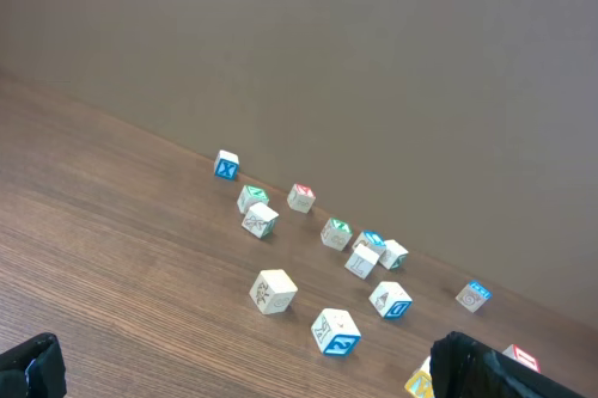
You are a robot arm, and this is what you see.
the baseball-picture cube seen at 334,329 offset from gripper (L/R): Right 7 cm
L/R offset to the pale wooden cube seen at 273,291: Right 2 cm
gripper advance to level with the pale wooden cube seen at 273,291: 22 cm
end effector to the baseball-picture cube seen at 334,329 axial: 20 cm
